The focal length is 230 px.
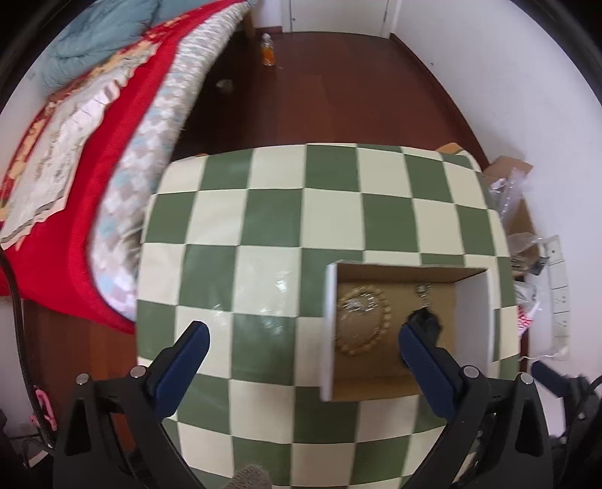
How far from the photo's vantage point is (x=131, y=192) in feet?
0.97

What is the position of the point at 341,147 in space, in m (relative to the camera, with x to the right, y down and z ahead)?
(0.057, -0.157, 0.307)

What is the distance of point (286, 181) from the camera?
291mm

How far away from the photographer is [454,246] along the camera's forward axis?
265 mm

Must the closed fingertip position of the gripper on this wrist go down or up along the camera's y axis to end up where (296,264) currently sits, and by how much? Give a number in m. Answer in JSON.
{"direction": "up", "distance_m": 0.024}

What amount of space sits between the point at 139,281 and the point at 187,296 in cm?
8.4

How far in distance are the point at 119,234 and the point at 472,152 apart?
1354 millimetres

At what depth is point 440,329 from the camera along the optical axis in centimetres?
19.6

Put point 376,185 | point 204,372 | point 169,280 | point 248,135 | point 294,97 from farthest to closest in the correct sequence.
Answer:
point 294,97 → point 248,135 → point 376,185 → point 169,280 → point 204,372

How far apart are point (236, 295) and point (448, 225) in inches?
11.50

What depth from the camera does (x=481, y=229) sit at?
0.27 meters

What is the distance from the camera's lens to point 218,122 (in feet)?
2.93

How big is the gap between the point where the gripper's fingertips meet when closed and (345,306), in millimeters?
125

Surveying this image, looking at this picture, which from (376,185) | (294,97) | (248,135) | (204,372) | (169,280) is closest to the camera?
(204,372)

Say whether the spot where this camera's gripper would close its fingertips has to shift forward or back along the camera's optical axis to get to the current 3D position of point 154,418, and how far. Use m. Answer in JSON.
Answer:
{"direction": "back", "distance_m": 0.087}

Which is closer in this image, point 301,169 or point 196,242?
point 196,242

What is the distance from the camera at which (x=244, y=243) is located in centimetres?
26.9

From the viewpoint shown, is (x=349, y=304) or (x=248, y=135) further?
(x=248, y=135)

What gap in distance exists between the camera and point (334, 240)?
0.881 ft

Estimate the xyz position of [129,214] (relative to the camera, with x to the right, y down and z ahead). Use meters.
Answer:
(-0.275, -0.065, 0.290)

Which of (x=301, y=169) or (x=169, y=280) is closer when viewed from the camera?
(x=169, y=280)

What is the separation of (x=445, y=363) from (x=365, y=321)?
0.571 feet

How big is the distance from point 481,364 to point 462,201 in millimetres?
236

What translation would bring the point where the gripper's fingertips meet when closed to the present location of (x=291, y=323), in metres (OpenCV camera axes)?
(-0.012, 0.040, 0.113)

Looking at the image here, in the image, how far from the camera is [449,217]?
0.28 meters

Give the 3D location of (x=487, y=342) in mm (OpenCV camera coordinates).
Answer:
(191, 90, 168)

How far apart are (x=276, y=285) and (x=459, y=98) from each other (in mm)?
1368
